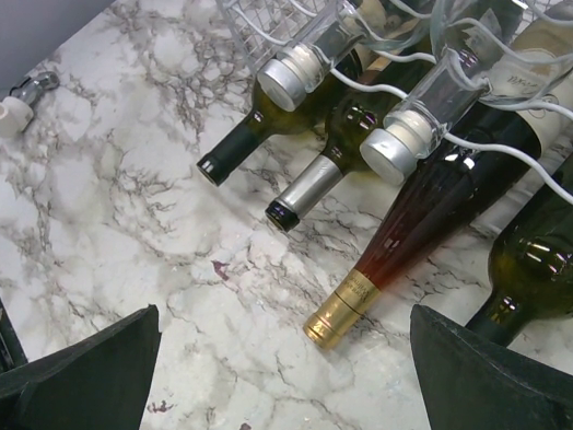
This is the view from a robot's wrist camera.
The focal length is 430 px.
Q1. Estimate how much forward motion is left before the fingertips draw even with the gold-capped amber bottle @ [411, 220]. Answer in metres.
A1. 0.151 metres

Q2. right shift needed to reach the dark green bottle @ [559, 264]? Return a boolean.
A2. True

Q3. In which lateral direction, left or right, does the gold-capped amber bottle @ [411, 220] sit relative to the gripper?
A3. Right

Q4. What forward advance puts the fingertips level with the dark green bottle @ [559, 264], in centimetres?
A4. 8.6 centimetres

